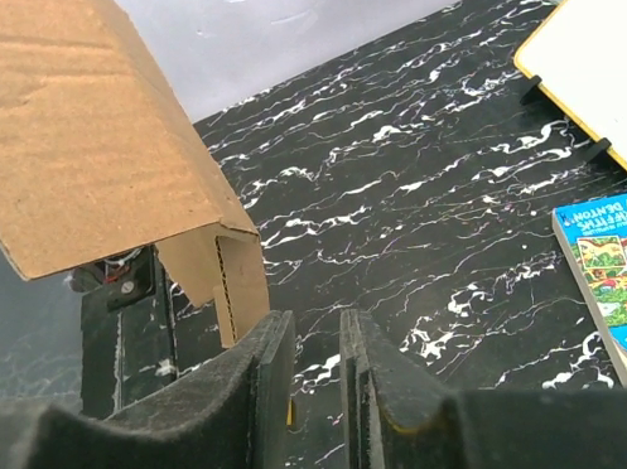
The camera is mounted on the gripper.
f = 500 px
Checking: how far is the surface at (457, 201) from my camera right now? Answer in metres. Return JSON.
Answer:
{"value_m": 0.595}
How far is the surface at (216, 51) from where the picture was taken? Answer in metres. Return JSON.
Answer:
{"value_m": 0.883}
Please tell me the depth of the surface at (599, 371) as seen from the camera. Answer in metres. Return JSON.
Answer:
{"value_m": 0.414}
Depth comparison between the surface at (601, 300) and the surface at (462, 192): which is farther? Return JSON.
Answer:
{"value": "surface at (462, 192)"}
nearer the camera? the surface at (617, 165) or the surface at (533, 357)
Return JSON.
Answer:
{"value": "surface at (533, 357)"}
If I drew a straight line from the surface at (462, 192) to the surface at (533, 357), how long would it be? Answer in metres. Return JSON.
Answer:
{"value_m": 0.230}
